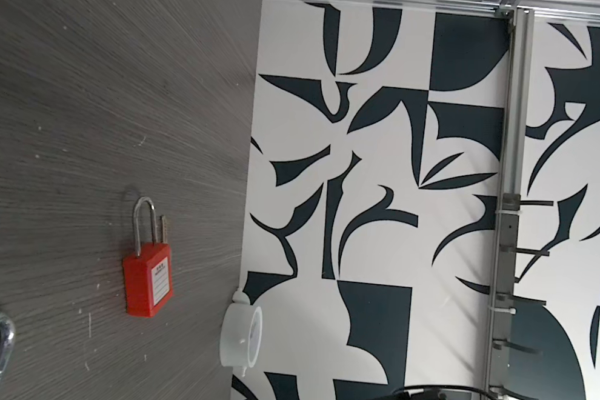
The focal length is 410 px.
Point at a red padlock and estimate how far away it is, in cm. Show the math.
Pixel: (144, 266)
Edge pixels: (142, 197), (150, 316)
Apparent size = √((150 - 142)² + (316 - 197)²) = 119 px
True size ≈ 9.2 cm
Depth = focal length · true size / apparent size = 410 · 9.2 / 119 = 31.7 cm
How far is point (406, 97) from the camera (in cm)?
71.8
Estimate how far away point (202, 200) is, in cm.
46.4
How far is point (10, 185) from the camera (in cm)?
20.4
